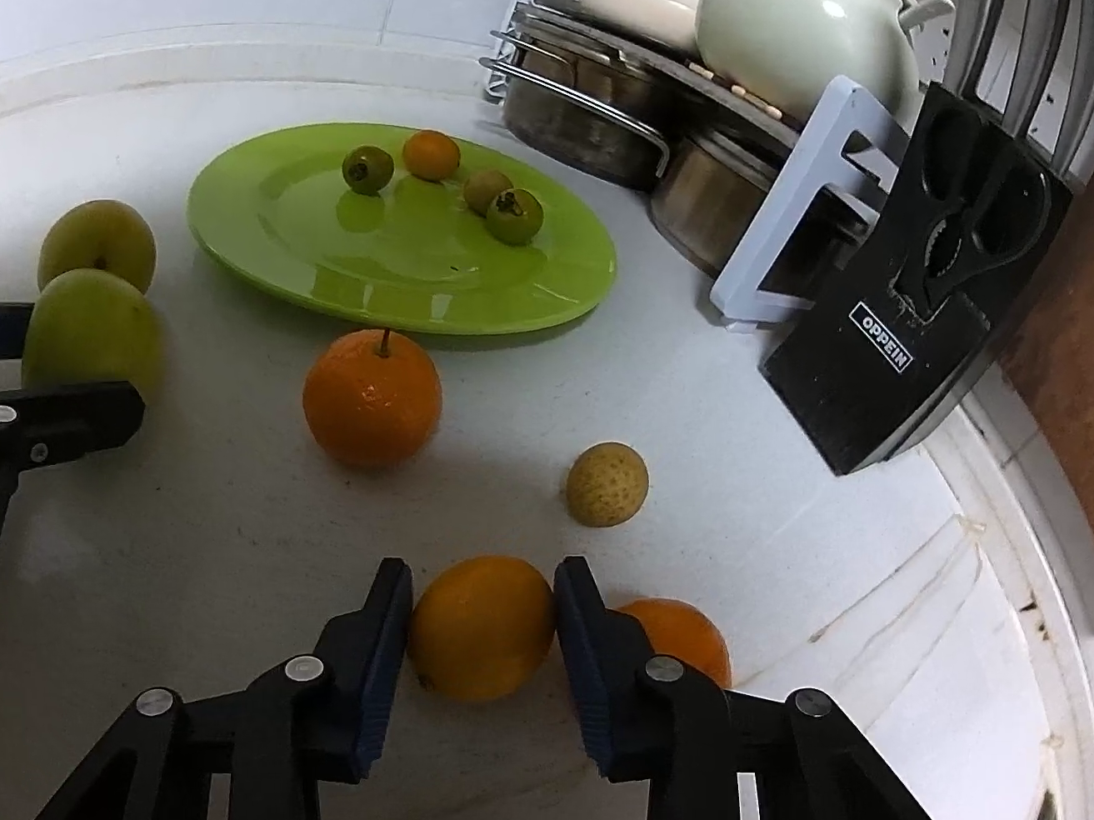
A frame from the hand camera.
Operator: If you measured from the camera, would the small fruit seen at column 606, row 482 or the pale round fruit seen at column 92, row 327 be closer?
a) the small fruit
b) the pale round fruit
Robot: b
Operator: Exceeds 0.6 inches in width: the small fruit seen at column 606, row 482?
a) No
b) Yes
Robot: b
